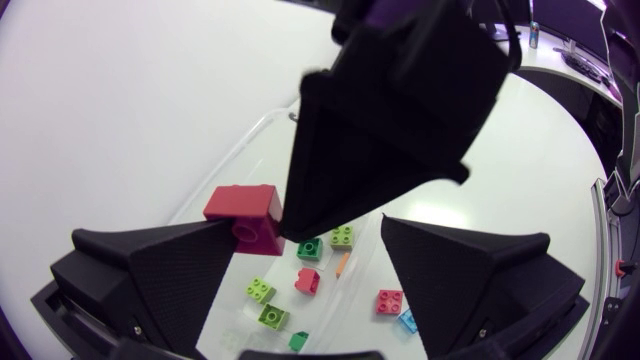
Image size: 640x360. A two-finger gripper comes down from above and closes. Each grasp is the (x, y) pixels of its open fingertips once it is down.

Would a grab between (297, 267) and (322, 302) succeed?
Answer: Yes

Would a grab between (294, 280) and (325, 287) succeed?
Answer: Yes

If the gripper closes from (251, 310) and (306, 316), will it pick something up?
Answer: No

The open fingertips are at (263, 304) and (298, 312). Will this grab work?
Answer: No

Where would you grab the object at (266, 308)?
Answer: [[273, 333], [286, 306]]

